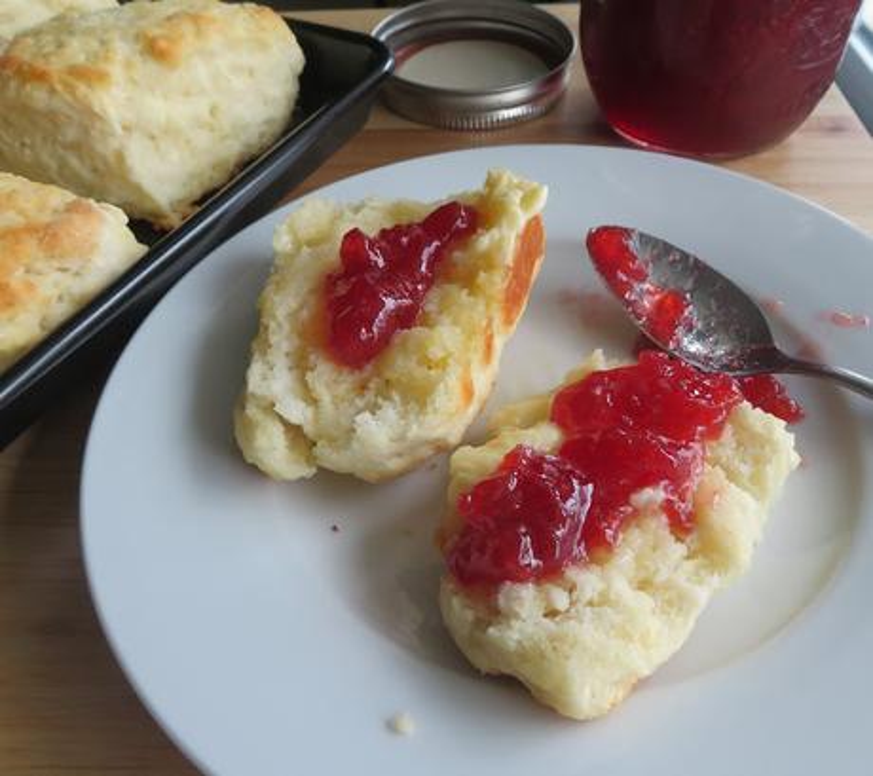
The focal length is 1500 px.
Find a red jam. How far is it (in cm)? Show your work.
Location: (600, 469)
Opposite edges: (452, 572), (771, 378)
Apparent size = √((771 - 452)² + (572 - 378)²) = 373 px
Real size ≈ 7.6 cm
Depth = focal length · real size / apparent size = 1500 · 7.6 / 373 = 30.6 cm
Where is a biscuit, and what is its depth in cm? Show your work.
Location: (617, 589)
Opposite edges: (473, 665), (792, 444)
Apparent size = √((792 - 473)² + (665 - 444)²) = 388 px
Real size ≈ 7.6 cm
Depth = focal length · real size / apparent size = 1500 · 7.6 / 388 = 29.4 cm
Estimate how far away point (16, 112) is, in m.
0.396
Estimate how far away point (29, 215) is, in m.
0.368
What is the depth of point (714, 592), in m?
0.304
